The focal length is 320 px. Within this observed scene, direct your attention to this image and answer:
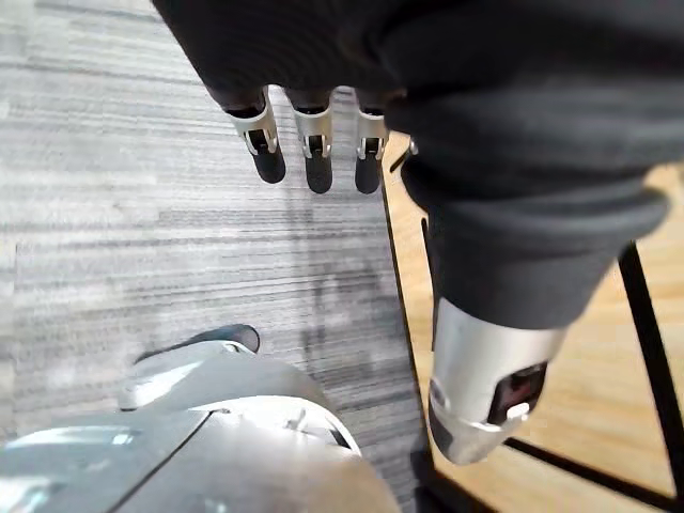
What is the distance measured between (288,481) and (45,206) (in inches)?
24.20

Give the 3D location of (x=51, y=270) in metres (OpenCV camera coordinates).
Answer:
(-0.460, 0.007, 0.499)

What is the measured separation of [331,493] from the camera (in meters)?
0.139

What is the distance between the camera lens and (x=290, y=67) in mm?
82

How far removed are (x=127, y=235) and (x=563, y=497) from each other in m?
0.716

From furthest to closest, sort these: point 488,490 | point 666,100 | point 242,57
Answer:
point 488,490, point 242,57, point 666,100

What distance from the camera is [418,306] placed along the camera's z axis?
615mm

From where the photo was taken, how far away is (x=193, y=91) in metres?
0.607

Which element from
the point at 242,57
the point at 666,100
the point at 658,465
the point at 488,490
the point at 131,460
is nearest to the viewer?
the point at 666,100

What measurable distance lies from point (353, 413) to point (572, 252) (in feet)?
1.950

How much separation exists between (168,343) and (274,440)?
1.493 feet

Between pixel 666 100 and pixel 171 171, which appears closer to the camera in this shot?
pixel 666 100

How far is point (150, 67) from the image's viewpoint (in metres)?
0.590

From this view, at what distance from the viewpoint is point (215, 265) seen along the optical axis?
0.570 meters

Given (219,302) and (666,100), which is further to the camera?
(219,302)

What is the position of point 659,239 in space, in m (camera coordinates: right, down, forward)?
(0.271, -0.023, 0.283)

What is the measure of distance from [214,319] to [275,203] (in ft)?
0.780

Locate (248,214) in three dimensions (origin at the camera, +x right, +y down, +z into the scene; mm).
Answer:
(-190, -97, 602)

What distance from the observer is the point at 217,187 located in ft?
1.944

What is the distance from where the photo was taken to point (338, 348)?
0.608 meters

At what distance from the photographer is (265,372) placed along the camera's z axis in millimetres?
220

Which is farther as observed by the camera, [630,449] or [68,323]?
[68,323]

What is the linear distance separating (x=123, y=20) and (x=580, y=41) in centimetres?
82.0
